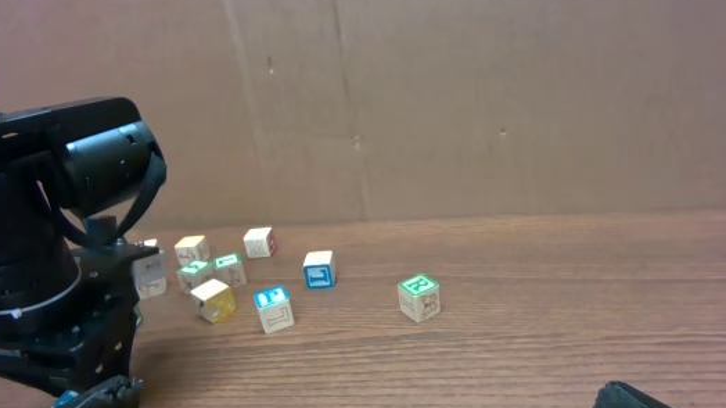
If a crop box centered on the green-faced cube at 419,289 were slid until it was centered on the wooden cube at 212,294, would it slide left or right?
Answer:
left
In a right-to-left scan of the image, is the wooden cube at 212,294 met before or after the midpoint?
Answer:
after
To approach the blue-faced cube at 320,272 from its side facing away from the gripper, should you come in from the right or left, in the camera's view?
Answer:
left
